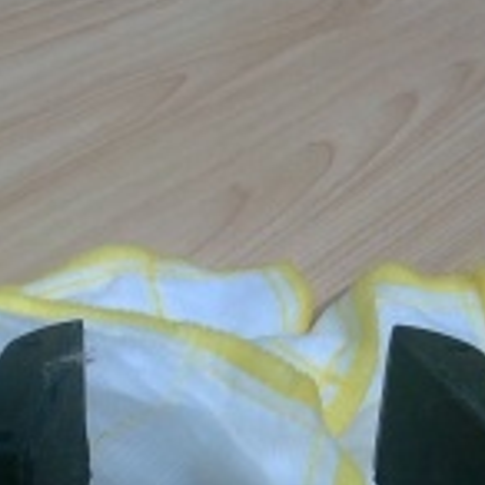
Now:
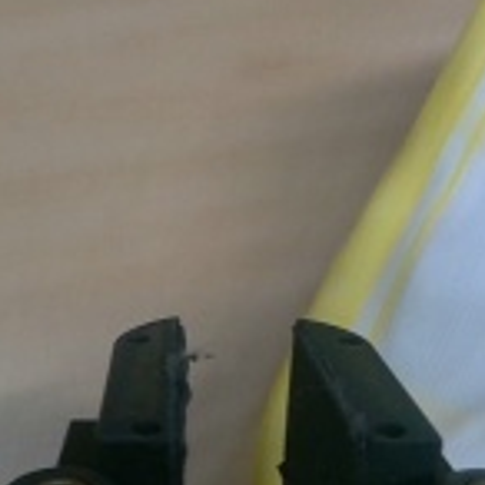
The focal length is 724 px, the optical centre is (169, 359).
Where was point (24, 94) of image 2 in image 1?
out of view
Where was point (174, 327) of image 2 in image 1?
on the gripper
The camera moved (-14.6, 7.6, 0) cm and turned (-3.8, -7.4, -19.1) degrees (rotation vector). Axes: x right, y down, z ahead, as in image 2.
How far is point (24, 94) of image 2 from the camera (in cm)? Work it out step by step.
In image 1: out of view, so can't triangulate
Estimated depth ≈ 17.6 cm
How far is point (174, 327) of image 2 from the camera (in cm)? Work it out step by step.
In image 1: it moves with the camera, so can't triangulate
Estimated depth ≈ 10.9 cm
